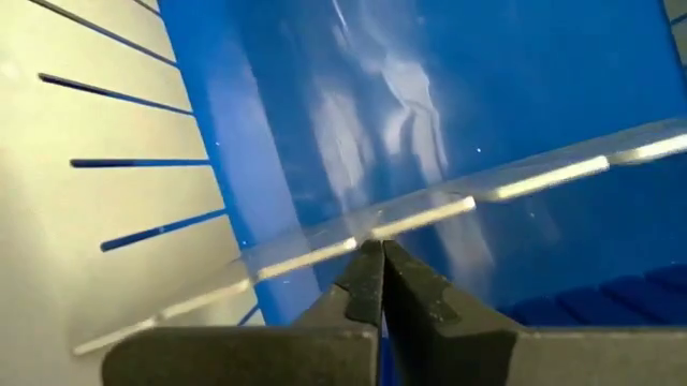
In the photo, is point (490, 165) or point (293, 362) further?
point (490, 165)

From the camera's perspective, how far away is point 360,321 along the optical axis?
59 millimetres

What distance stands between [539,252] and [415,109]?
0.143m

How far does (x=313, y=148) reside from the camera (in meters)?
0.277

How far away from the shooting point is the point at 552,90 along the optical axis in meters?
0.250

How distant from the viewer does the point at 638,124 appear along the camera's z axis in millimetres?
241

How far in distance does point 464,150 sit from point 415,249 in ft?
0.276

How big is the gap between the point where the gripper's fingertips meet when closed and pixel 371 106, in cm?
18.3

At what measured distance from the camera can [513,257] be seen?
26.4cm

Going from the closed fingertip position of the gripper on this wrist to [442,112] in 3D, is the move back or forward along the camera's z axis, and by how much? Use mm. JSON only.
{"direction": "forward", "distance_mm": 154}

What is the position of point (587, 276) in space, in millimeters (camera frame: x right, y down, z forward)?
(177, 62, 257)

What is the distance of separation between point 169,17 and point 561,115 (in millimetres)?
317

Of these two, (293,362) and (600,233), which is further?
(600,233)

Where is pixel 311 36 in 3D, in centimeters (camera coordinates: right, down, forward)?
(-3.1, -12.4, 27.6)

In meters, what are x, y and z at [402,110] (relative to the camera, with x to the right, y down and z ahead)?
(0.040, -0.063, 0.267)

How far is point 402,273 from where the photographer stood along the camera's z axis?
79 millimetres

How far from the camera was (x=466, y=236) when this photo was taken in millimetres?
267

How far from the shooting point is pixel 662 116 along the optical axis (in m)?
0.239

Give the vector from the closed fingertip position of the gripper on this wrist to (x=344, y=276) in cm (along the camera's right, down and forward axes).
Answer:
(-1.2, 0.0, -3.1)

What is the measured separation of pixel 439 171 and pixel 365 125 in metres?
0.067

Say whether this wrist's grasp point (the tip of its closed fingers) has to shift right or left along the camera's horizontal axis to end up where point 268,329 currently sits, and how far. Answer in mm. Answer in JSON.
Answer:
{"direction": "left", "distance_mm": 19}

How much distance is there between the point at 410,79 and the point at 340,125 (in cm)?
6.4

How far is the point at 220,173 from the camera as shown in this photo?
0.928 ft

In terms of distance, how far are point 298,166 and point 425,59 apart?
128 millimetres

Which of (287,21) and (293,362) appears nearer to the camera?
(293,362)
